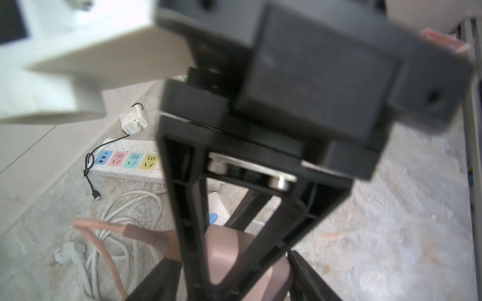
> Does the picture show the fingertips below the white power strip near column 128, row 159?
Yes
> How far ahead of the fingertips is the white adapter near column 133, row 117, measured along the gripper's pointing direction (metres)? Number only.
0.366
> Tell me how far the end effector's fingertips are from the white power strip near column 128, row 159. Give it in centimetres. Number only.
34.2
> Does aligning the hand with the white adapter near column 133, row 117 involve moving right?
No
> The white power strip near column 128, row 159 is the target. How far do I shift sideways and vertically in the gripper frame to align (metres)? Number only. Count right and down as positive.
-0.215, 0.069
